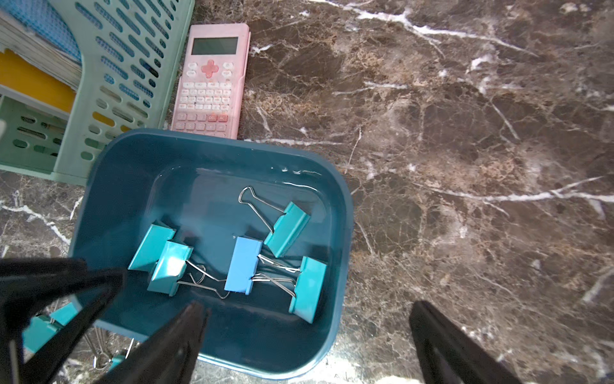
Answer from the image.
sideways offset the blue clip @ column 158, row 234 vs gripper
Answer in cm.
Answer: left by 16.3 cm
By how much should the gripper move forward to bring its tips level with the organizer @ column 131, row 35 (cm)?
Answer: roughly 20.4 cm
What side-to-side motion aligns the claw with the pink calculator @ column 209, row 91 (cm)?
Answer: left by 11.4 cm
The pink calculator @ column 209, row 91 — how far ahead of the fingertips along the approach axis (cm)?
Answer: roughly 21.3 cm
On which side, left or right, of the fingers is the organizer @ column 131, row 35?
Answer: left
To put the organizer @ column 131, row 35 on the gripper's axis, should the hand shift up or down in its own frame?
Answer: up
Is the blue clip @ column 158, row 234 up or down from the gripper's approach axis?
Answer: down
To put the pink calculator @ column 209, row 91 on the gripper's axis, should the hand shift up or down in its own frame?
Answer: up
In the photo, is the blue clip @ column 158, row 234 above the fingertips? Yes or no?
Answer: yes
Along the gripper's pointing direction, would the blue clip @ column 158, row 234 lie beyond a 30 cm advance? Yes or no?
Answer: no
